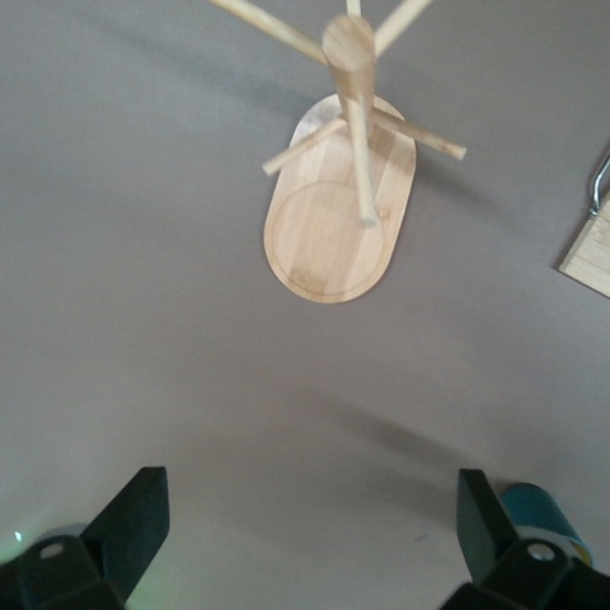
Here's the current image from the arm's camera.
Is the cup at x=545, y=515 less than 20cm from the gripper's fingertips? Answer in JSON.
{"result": false}

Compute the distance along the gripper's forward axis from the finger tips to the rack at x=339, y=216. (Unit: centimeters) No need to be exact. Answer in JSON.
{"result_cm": 37}

